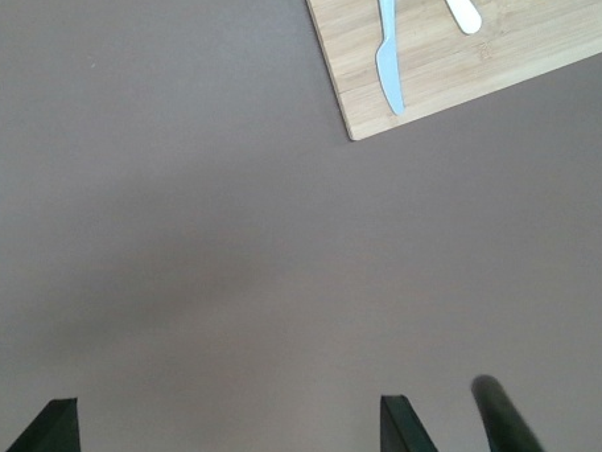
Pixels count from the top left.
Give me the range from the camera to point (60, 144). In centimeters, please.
about 53.8 centimeters
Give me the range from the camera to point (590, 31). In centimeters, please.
about 59.0 centimeters
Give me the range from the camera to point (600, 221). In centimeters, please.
about 65.3 centimeters
